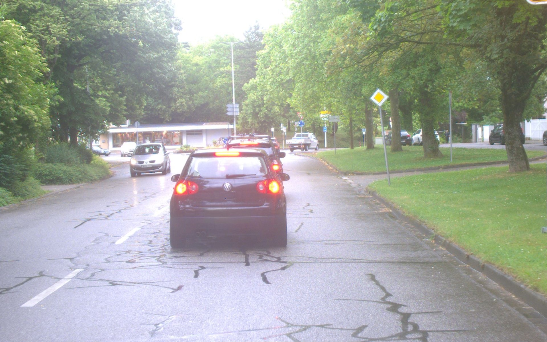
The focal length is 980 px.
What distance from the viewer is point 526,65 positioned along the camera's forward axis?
29234 millimetres

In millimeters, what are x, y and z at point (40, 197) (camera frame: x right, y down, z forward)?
(-7243, 947, 30539)

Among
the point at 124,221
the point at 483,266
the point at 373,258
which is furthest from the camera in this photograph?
the point at 124,221

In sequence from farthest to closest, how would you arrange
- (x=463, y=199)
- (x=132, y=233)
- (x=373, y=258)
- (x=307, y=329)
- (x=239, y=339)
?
(x=463, y=199), (x=132, y=233), (x=373, y=258), (x=307, y=329), (x=239, y=339)

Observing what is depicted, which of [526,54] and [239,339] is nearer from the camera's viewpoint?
[239,339]

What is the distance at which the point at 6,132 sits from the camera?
28.7 metres

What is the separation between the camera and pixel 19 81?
95.0 feet

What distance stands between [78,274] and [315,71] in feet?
148

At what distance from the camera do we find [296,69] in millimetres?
62593

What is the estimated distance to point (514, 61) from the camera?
29.0 metres

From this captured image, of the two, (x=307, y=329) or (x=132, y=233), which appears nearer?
(x=307, y=329)

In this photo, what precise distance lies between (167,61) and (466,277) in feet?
125

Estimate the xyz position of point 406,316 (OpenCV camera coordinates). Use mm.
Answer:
(1206, 1325, 8753)

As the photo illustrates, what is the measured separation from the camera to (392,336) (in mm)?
7941

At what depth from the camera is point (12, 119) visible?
29.1 metres

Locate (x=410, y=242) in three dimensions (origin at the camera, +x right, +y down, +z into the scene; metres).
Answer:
(2.16, 1.17, 15.24)

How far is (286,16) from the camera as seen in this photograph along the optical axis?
69590 mm

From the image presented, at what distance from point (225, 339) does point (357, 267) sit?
4.77m

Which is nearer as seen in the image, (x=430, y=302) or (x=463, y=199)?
(x=430, y=302)

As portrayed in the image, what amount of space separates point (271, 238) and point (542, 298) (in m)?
5.64

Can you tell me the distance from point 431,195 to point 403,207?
7.32ft

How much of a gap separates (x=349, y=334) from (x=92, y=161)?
40815mm

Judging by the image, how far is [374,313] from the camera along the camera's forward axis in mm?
8910
